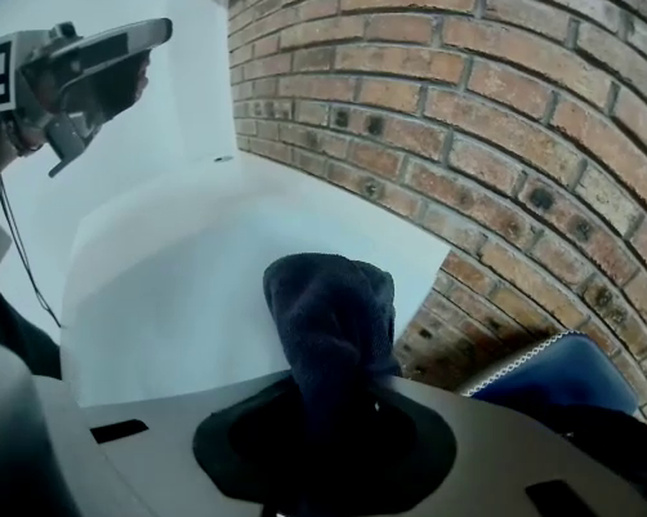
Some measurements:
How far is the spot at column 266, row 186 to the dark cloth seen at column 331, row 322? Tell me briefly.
It comes to 42.7 cm.

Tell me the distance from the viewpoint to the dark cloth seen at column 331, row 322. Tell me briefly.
The camera is 9.4 cm from the dark cloth seen at column 331, row 322.

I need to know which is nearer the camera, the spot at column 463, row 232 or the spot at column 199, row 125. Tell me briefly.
The spot at column 463, row 232 is nearer the lens.

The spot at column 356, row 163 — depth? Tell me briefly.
Estimated at 38.8 cm.

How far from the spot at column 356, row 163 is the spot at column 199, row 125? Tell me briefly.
The distance is about 60.0 cm.

